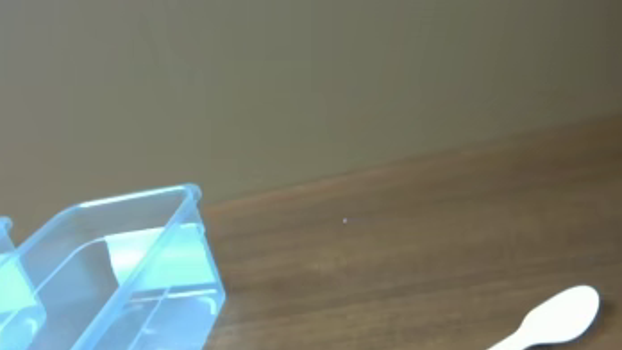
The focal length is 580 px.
estimated 3D distance, point (x=233, y=163) to point (x=538, y=245) (metres): 0.348
point (x=538, y=245) camera distance (metres): 0.425
distance between point (x=417, y=52) and point (x=33, y=311) (metres): 0.411
point (x=233, y=163) camera range (metres): 0.651
point (x=381, y=327) depth estimate (metres): 0.395
point (x=417, y=52) camera depth (metres): 0.582
dist point (x=261, y=34) to point (x=513, y=183) (metres): 0.285
